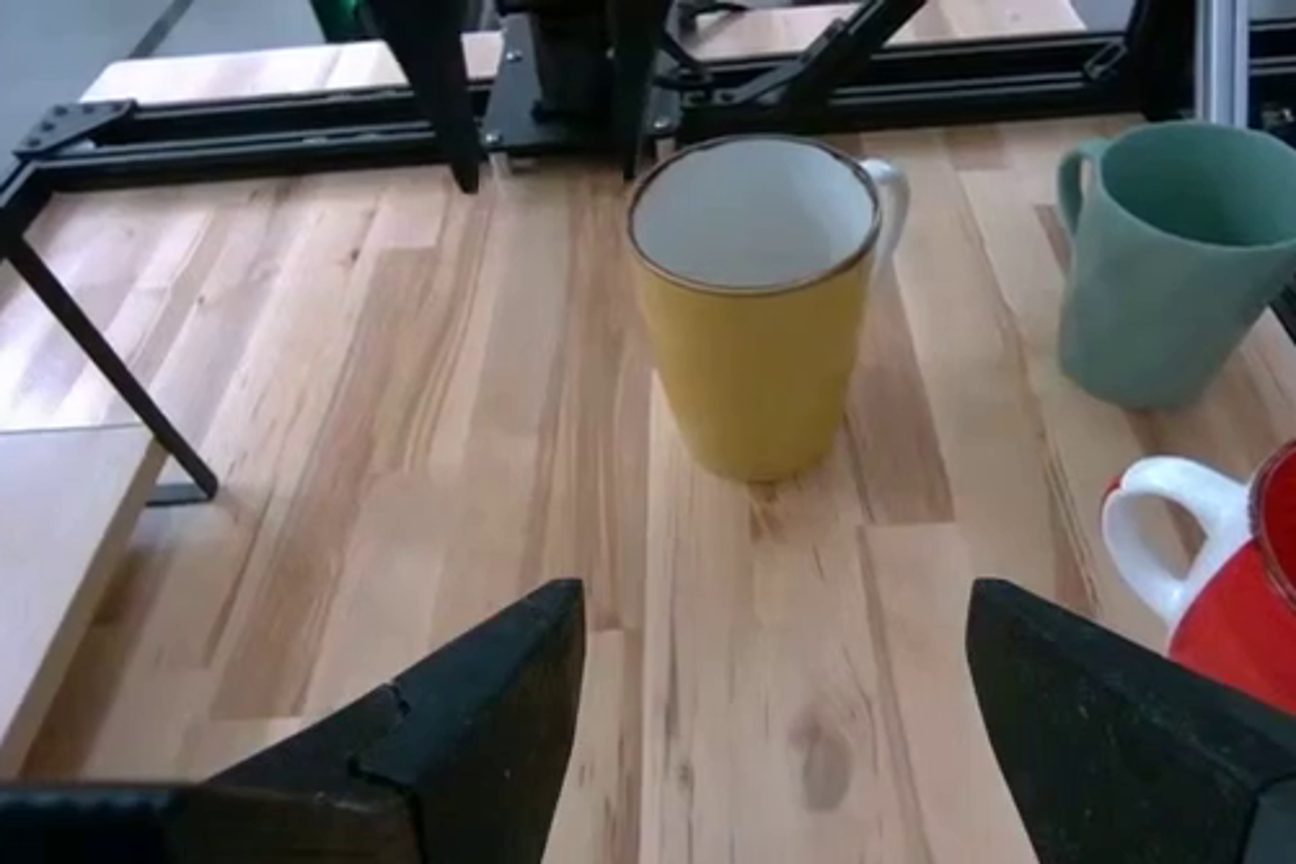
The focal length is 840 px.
### If the white handle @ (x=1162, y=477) slid sideways at a constant speed, which way, left or right, would get it out of the photo sooner?
Right

### Scanning the picture right to left like Arabic text, which would you reach first, the mug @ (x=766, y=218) or the white handle?
The white handle

### Rotating the picture 90 degrees counterclockwise, which would sit farther left, the mug or the white handle?
The mug

